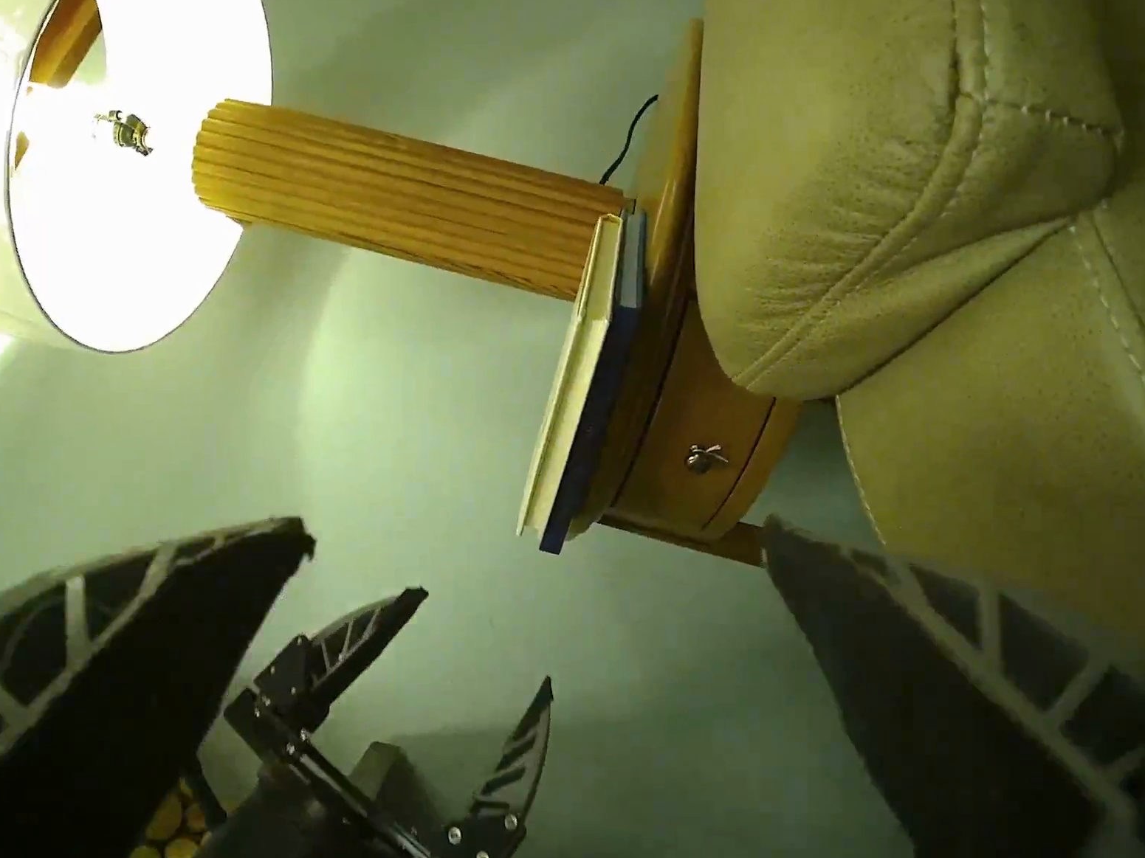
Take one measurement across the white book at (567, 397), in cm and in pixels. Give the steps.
Real span ≈ 22.4 cm
Edge pixels: (530, 529), (619, 216)
Apparent span = √((619 - 530)² + (529 - 216)²) = 325 px
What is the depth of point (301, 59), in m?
1.20
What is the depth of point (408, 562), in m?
0.94
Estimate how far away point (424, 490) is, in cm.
97.1
